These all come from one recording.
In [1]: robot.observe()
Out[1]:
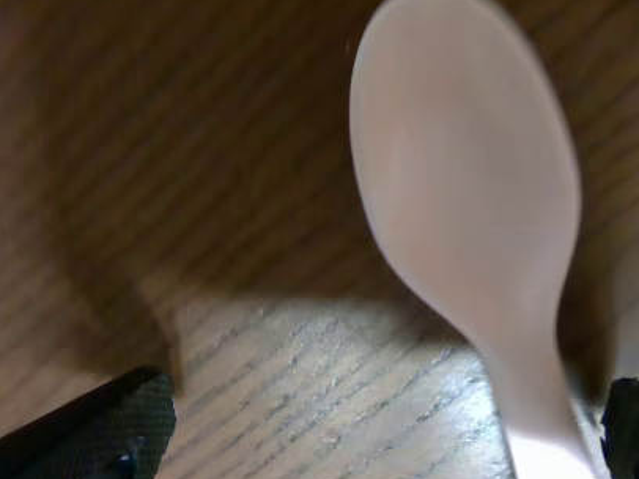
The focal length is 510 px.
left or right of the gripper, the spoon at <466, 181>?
right
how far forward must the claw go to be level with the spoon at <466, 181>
approx. 0.008 m
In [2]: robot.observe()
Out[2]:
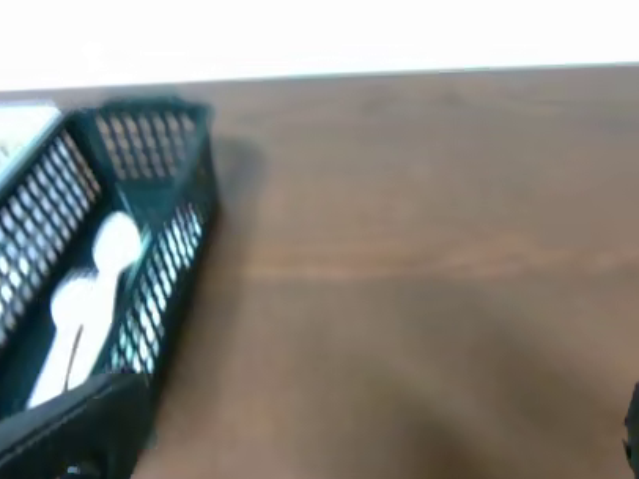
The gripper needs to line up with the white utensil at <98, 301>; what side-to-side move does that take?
0.209 m to the left
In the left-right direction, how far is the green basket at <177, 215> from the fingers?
0.144 m to the left
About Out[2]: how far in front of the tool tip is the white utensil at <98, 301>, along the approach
approx. 0.240 m
